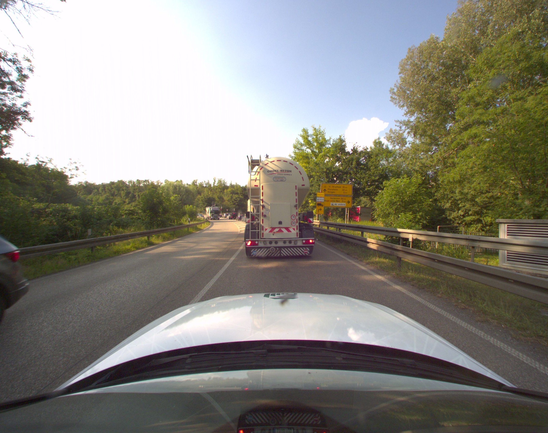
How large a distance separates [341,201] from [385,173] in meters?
12.1

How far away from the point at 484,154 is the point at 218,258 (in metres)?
12.5

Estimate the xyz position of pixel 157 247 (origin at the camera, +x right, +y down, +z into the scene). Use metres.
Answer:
(-6.20, 1.63, 10.60)

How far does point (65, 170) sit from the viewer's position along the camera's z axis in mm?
17488

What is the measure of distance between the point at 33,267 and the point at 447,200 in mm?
28955

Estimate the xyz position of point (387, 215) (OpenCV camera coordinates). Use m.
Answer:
(8.50, 0.00, 15.97)

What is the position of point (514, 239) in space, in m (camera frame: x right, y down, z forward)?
(7.49, 0.74, 6.49)

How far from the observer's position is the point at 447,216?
23193 mm

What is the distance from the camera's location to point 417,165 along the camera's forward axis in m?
26.4

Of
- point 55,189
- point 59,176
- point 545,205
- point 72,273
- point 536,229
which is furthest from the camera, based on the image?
point 55,189

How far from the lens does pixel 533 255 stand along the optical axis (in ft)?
20.2

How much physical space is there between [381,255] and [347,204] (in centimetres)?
1068

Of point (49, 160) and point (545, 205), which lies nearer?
point (545, 205)

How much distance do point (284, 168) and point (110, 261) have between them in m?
7.05

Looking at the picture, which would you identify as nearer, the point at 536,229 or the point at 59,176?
the point at 536,229

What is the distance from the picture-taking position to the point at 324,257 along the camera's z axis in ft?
24.3

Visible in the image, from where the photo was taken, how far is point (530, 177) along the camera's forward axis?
8.63 metres

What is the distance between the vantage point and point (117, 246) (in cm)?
903

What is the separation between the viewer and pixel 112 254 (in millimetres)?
8665

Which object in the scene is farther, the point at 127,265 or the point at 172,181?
the point at 172,181

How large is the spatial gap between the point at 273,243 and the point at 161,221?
48.2 feet

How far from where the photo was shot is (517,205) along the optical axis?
8.50 meters

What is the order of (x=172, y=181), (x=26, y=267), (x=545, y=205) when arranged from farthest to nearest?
(x=172, y=181) → (x=545, y=205) → (x=26, y=267)
